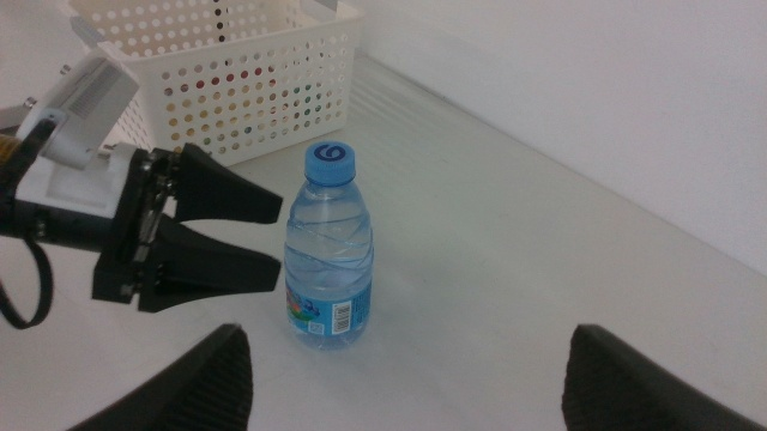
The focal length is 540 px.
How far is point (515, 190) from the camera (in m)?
0.604
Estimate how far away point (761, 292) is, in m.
0.505
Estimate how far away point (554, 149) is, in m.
0.678
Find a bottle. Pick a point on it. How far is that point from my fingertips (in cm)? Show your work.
Where the fingertips would meet: pixel (413, 358), depth ~ 11.9 cm
Bottle: pixel (330, 250), depth ~ 35.1 cm
Forward = object depth - fingertip depth = 35.1 - 11.9 = 23.2 cm
Right of the fingertips ~ -4.1 cm
Down from the fingertips ~ -0.8 cm
Straight-line distance = sqrt(forward**2 + right**2 + down**2) = sqrt(23.2**2 + (-4.1)**2 + (-0.8)**2) = 23.6 cm
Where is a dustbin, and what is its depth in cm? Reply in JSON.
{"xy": [228, 72], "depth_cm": 52.3}
